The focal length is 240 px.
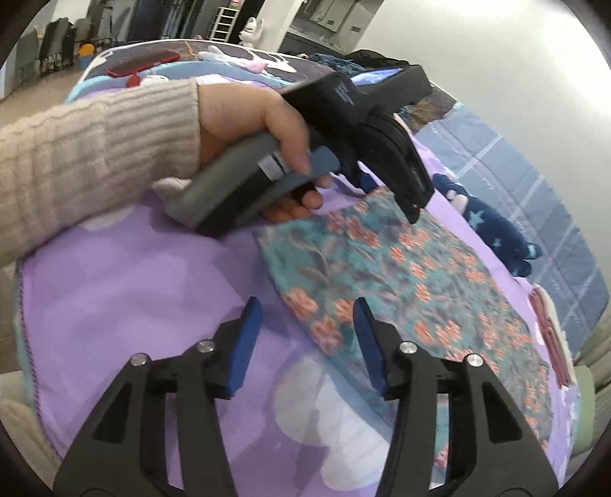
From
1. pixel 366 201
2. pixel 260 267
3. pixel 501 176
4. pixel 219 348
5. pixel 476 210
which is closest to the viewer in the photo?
pixel 219 348

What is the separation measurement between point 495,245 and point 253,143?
50.5 centimetres

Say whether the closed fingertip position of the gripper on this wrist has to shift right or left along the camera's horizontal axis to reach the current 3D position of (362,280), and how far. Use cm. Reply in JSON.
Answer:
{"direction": "right", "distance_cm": 3.6}

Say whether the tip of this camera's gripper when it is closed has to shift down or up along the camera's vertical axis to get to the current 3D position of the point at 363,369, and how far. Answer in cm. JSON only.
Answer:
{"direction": "down", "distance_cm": 2.8}

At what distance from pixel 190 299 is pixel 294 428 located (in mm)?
79

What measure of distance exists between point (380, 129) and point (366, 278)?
3.79 inches

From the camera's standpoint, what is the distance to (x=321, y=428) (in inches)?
3.12

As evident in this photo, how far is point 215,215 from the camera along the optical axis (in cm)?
13.1

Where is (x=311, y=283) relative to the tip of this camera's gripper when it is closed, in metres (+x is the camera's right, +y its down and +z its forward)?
(0.002, -0.014, 0.003)

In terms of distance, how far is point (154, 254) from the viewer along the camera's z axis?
0.11m

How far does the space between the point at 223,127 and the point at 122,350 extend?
12.9 centimetres

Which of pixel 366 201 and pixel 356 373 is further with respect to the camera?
pixel 366 201

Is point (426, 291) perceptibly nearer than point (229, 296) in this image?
No

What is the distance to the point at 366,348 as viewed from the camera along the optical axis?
92mm

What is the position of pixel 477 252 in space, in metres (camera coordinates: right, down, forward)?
(0.270, 0.015, 0.297)

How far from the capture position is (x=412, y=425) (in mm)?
42

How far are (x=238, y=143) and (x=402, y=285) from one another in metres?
0.15

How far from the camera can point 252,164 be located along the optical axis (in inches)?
5.06

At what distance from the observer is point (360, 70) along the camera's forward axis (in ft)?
3.13

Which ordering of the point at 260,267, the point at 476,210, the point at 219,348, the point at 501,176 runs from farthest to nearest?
the point at 501,176 > the point at 476,210 > the point at 260,267 > the point at 219,348

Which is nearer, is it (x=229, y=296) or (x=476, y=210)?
(x=229, y=296)

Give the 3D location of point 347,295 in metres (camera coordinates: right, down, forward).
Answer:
(0.025, 0.032, 0.138)

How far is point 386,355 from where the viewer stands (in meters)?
0.07

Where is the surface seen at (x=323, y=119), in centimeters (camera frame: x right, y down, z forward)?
(1.0, -7.1, 12.1)

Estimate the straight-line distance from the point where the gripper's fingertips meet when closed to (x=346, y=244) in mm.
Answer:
60

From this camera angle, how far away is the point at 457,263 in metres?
0.23

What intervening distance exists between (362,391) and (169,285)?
0.11 metres
